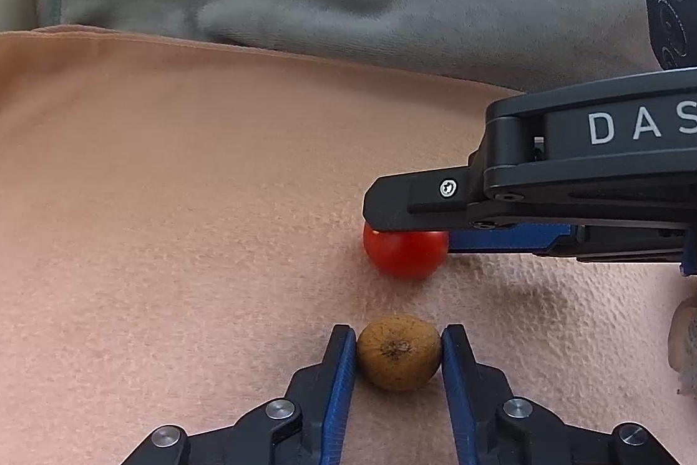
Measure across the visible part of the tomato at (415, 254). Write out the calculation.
True size ≈ 3.0 cm
Endpoints: (364, 249), (445, 258)
Apparent size = √((445 - 364)² + (258 - 249)²) = 81 px
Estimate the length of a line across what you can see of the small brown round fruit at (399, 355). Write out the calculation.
True size ≈ 2.5 cm
Endpoints: (399, 314), (399, 392)
Apparent size = 392 - 314 = 78 px
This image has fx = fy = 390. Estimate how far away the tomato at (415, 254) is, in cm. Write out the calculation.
Distance = focal length × true size / apparent size = 390 × 3.0 / 81 = 14.4 cm
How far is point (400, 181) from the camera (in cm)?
12.3
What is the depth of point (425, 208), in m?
0.11
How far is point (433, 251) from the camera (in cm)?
13.9
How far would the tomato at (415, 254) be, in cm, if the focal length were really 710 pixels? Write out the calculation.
Distance = focal length × true size / apparent size = 710 × 3.0 / 81 = 26.3 cm
